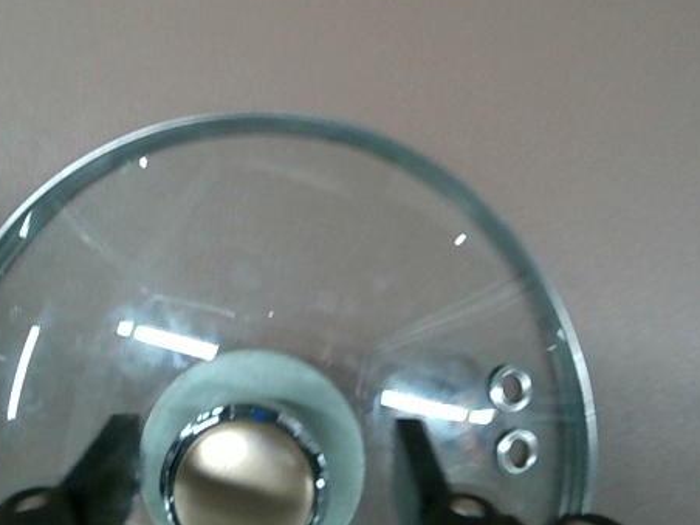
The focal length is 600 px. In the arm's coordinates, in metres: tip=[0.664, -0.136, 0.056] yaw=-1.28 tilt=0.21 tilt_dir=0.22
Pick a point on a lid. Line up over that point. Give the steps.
Lid: at (228, 273)
Going straight down, the gripper lands at: (266, 464)
Offset right in the picture ≈ -0.016 m
Offset up in the picture ≈ 0.056 m
Picture right, in the arm's axes = (cos(yaw), sin(yaw)) = (cos(-1.28), sin(-1.28)) = (0.287, -0.958)
Picture up, in the arm's axes = (-sin(yaw), cos(yaw)) = (0.958, 0.287)
Move = offset right × picture right + offset up × picture up = -0.016 × (0.287, -0.958) + 0.056 × (0.958, 0.287) = (0.049, 0.031) m
Target = tip + move = (0.664, -0.136) + (0.049, 0.031) = (0.713, -0.105) m
Length of the move = √(0.049² + 0.031²) = 0.058 m
Lined up already (within 0.02 m)? 0.058 ≥ 0.02, so no
